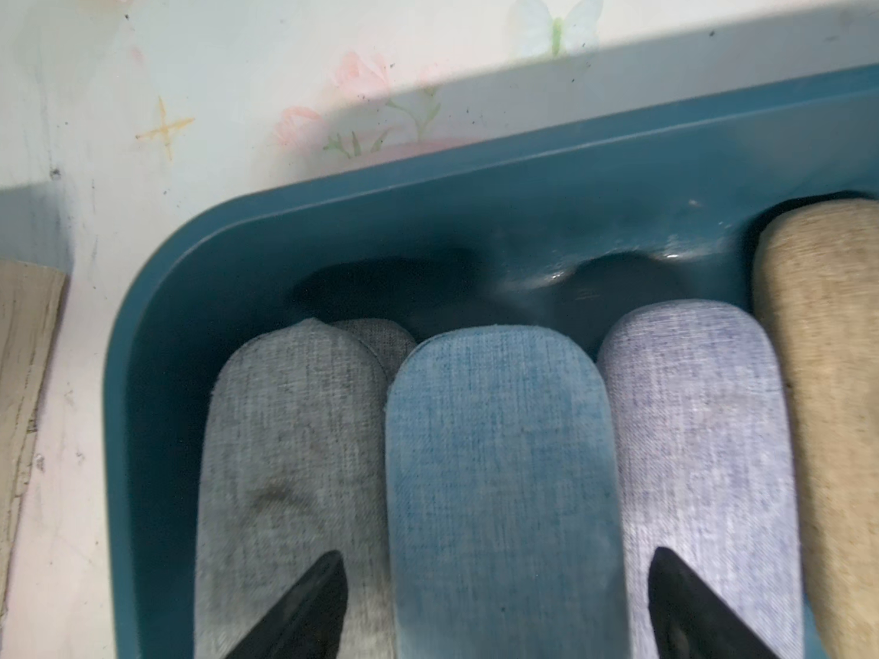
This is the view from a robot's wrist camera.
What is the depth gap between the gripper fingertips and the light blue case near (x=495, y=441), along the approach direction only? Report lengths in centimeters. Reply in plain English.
The gripper's remaining advance to be level with the light blue case near (x=495, y=441) is 1.1 cm.

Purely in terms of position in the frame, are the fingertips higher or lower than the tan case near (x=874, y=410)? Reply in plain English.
The fingertips are lower in the frame.

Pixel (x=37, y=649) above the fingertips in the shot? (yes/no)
No.

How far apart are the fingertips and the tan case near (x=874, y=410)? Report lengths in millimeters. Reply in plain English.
The Euclidean distance from the gripper fingertips to the tan case near (x=874, y=410) is 127 mm.

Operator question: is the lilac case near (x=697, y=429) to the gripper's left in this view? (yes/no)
no

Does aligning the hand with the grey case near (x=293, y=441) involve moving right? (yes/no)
no

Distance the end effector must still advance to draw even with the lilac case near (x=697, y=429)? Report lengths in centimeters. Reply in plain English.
Counting only the direction the gripper points, the lilac case near (x=697, y=429) is ahead of the jaw tips by 3.6 cm.

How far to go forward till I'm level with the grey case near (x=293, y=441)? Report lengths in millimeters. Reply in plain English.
The gripper's remaining advance to be level with the grey case near (x=293, y=441) is 22 mm.

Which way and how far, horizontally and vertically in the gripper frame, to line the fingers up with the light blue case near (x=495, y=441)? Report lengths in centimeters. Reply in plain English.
The sideways and vertical offset from the gripper's axis to the light blue case near (x=495, y=441) is 0.1 cm left and 2.2 cm up.

